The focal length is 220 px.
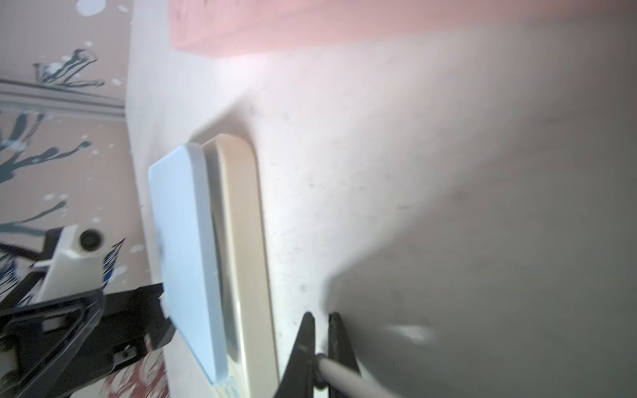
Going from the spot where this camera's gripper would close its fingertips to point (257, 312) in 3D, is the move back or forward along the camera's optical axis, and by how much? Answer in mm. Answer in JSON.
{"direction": "forward", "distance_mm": 31}

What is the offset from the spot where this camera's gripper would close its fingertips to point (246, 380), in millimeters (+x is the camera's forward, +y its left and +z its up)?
(26, 41, -43)

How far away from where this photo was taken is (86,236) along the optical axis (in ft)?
0.760

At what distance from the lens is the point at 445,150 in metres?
0.060

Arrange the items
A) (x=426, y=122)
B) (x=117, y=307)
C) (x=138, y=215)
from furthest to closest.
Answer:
(x=138, y=215)
(x=117, y=307)
(x=426, y=122)

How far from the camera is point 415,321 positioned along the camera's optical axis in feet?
0.238

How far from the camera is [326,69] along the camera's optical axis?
0.083 meters

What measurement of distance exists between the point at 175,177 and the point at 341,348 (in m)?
0.132

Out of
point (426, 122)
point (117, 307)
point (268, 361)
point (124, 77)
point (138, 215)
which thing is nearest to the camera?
point (426, 122)

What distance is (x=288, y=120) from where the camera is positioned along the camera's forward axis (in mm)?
103

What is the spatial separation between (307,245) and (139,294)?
0.857 ft

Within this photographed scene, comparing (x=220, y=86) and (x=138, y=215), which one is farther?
(x=138, y=215)

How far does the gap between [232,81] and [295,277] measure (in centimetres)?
11.2

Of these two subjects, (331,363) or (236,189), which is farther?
(236,189)

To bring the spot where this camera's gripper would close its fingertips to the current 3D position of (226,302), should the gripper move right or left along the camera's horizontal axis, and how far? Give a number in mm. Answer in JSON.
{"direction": "left", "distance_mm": 53}

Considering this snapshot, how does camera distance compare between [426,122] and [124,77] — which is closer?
[426,122]

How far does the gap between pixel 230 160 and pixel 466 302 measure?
110 mm

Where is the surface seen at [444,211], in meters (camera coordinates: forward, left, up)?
(0.063, -0.035, -0.004)

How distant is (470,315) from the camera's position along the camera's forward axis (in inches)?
2.41

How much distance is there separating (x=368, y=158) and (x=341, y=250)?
0.121 ft

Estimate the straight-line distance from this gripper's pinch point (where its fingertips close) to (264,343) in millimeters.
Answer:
54

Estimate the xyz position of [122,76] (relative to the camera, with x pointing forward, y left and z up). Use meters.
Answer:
(0.523, 0.463, 0.263)

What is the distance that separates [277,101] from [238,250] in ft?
0.241

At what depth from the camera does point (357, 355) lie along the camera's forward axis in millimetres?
92

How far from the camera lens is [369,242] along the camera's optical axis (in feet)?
0.269

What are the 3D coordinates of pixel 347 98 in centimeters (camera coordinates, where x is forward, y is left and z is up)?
(7.9, -1.0, 3.2)

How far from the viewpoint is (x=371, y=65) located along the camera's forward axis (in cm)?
7.0
